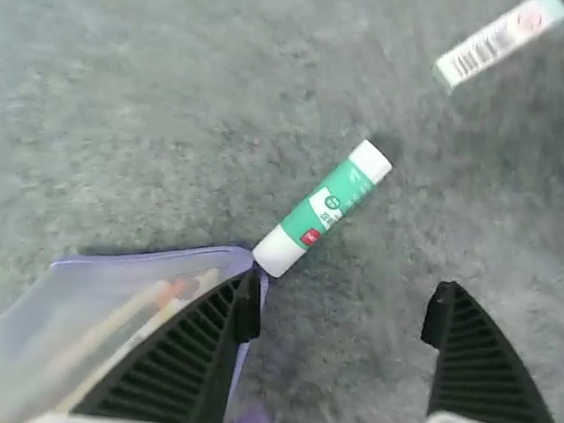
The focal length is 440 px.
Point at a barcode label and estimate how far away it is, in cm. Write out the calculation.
Pixel: (535, 16)
Edges: (491, 23), (510, 52)
Apparent size = √((510 − 491)² + (52 − 23)²) = 35 px
Actual size ≈ 1.8 cm
Depth = focal length × actual size ÷ apparent size = 440 × 1.8 ÷ 35 = 22.6 cm
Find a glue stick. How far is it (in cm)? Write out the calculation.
Pixel: (355, 176)
Edges: (262, 267), (381, 151)
Apparent size = √((381 − 262)² + (267 − 151)²) = 166 px
Actual size ≈ 8.6 cm
Depth = focal length × actual size ÷ apparent size = 440 × 8.6 ÷ 166 = 22.8 cm
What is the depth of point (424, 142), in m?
0.232
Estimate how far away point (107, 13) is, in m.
0.296
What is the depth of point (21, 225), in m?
0.297
